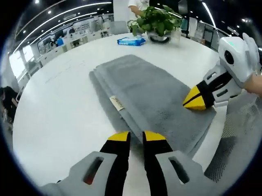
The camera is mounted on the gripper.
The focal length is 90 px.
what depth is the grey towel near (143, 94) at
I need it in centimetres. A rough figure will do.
approx. 18cm
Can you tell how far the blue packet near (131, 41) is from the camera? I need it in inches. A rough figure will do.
approx. 18in
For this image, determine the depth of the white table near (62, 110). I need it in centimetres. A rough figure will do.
approx. 17cm
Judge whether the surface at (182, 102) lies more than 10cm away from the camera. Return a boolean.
true
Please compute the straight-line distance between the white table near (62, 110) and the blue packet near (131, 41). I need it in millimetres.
approx. 509mm
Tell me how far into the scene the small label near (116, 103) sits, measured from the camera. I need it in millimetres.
approx. 169mm
